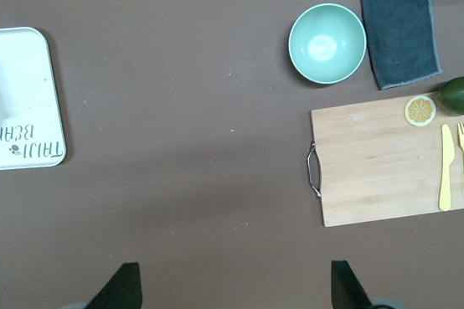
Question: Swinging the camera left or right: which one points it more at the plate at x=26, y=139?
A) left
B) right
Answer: A

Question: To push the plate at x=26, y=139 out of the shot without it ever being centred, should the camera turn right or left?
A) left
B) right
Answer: B

